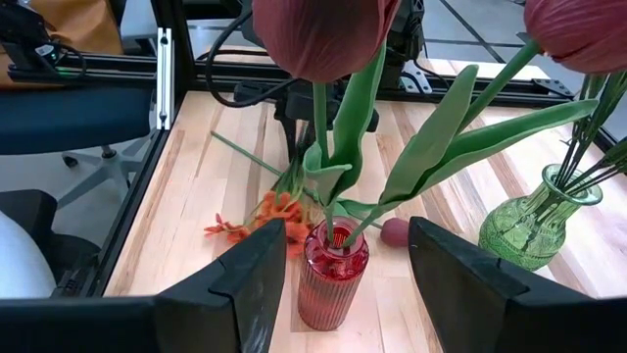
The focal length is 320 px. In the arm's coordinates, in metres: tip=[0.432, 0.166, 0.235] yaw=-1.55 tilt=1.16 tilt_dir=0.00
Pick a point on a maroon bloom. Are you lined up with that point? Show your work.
Maroon bloom: pixel (586, 39)
Where the gripper would land if lowered vertically: below the picture
Error right in the picture ~ 0.051 m
Error up in the picture ~ 0.013 m
Picture right, in the arm's axes = (cos(yaw), sin(yaw)) = (cos(-1.55), sin(-1.55)) = (0.021, -1.000)
Picture up, in the arm's axes = (-sin(yaw), cos(yaw)) = (1.000, 0.021)
Move = error right * picture right + error up * picture up = 0.051 * (0.021, -1.000) + 0.013 * (1.000, 0.021) = (0.014, -0.051) m
Goal = tip + move = (0.432, 0.166) + (0.014, -0.051) = (0.446, 0.115) m
Length of the move = sqrt(0.014**2 + (-0.051)**2) = 0.053 m
Lined up (within 0.02 m)? 0.053 >= 0.02, so no
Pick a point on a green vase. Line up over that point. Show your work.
Green vase: pixel (523, 226)
Where the gripper would land if lowered vertically: below the picture
Error right in the picture ~ 0.204 m
Error up in the picture ~ 0.130 m
Picture right, in the arm's axes = (cos(yaw), sin(yaw)) = (cos(-1.55), sin(-1.55)) = (0.021, -1.000)
Picture up, in the arm's axes = (-sin(yaw), cos(yaw)) = (1.000, 0.021)
Move = error right * picture right + error up * picture up = 0.204 * (0.021, -1.000) + 0.130 * (1.000, 0.021) = (0.134, -0.201) m
Goal = tip + move = (0.432, 0.166) + (0.134, -0.201) = (0.566, -0.035) m
Length of the move = sqrt(0.134**2 + (-0.201)**2) = 0.242 m
Lined up before the move (within 0.02 m)? 0.242 >= 0.02, so no
